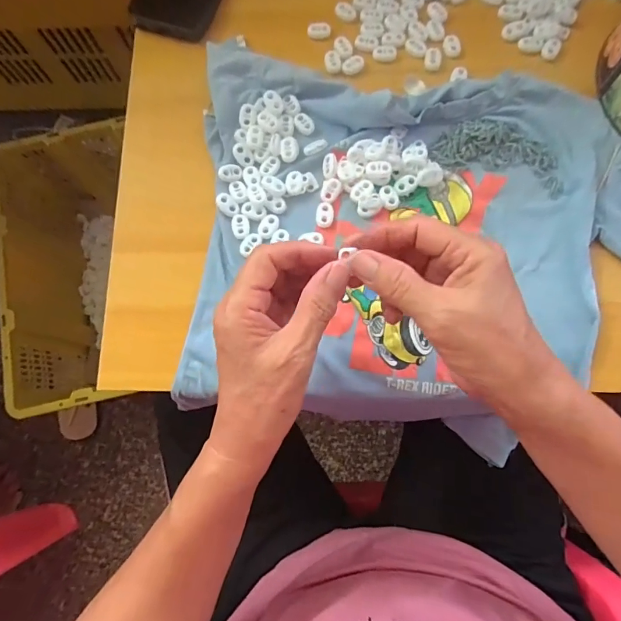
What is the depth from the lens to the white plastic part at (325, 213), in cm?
36.6
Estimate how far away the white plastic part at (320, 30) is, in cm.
41.1
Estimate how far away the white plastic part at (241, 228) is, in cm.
36.7
